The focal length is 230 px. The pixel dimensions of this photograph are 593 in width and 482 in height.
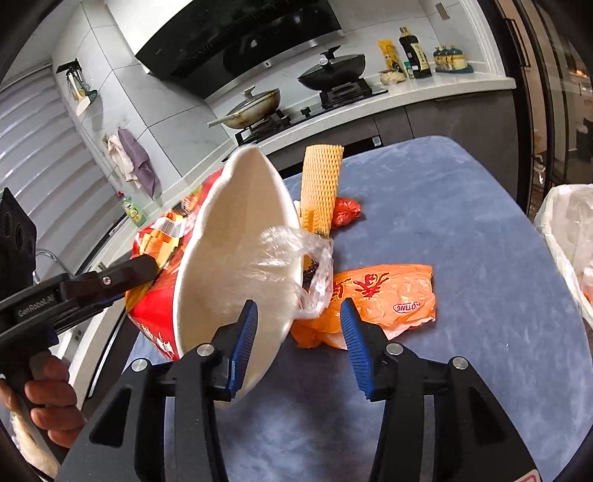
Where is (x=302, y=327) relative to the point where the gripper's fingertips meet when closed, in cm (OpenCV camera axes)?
(0.3, 3.2, 6.5)

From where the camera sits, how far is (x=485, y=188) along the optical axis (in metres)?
0.24

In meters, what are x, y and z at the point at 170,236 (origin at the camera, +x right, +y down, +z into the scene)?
(-0.095, -0.010, 0.152)

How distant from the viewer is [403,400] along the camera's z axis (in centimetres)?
5.1

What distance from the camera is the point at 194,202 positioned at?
170 mm

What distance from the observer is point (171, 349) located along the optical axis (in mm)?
109

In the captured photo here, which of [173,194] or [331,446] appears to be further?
[173,194]

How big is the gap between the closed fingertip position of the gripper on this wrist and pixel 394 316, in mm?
86

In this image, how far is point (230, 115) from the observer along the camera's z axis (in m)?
0.81

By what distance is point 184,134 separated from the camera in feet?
3.12

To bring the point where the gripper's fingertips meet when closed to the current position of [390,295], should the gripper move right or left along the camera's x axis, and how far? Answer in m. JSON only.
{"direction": "right", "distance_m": 0.077}

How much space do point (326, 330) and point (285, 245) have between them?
0.08 metres

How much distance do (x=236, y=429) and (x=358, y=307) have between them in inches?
6.77

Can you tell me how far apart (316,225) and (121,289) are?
24.2 cm

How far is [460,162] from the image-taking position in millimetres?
303

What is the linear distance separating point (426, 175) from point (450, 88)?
54.0 centimetres

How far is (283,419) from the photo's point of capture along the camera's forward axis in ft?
0.54

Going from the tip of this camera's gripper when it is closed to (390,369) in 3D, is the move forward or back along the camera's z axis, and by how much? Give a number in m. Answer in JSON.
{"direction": "back", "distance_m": 0.061}

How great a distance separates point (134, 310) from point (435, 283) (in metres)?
0.26

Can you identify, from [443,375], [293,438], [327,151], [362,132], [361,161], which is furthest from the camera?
[362,132]

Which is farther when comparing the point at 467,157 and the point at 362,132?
the point at 362,132

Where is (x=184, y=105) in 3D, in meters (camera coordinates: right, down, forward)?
(-0.621, -0.793, 0.967)

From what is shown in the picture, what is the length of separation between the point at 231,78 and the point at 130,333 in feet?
4.32

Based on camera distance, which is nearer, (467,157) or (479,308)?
(479,308)

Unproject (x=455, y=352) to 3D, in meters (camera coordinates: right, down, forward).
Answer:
(0.129, 0.084, 0.142)

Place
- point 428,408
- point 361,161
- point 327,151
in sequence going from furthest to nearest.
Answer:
point 361,161
point 327,151
point 428,408

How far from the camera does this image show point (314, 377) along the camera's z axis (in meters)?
0.19
